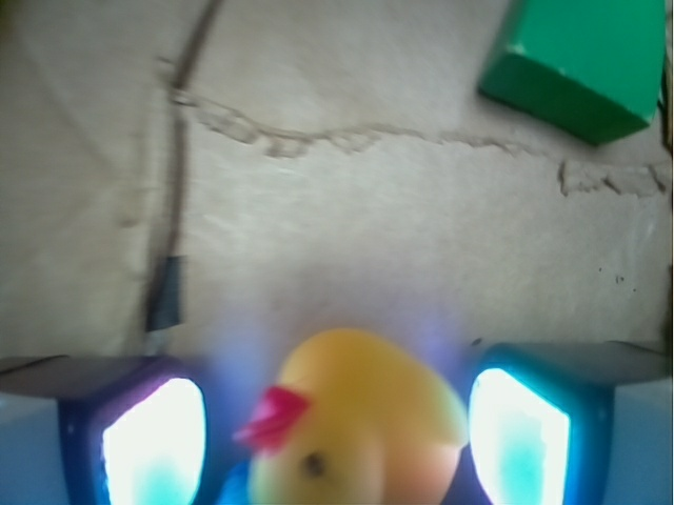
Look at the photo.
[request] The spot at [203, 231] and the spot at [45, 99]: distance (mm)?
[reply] 49 millimeters
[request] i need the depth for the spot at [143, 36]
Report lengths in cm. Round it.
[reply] 7 centimeters
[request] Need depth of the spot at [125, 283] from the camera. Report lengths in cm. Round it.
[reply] 7 centimeters
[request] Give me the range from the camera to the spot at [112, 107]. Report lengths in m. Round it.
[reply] 0.07 meters
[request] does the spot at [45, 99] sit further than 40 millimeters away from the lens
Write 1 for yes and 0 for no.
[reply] 1
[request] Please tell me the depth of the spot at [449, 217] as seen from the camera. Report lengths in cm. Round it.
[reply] 7 centimeters
